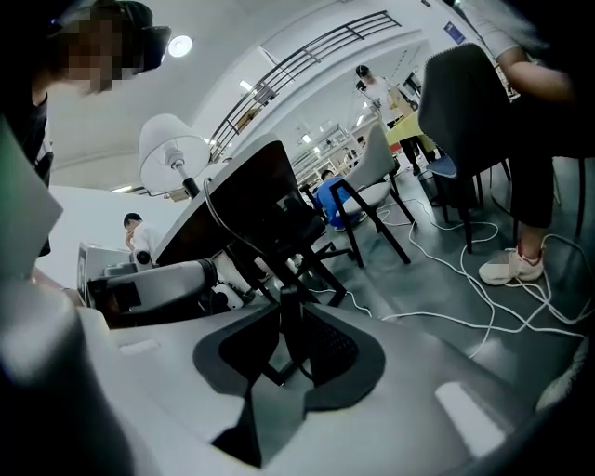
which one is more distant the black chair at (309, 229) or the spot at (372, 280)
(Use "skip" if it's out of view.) black chair at (309, 229)
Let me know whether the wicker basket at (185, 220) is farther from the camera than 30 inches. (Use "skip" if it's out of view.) skip
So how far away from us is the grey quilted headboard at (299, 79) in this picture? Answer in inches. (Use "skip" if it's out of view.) skip
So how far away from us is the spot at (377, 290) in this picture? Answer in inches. 28.2
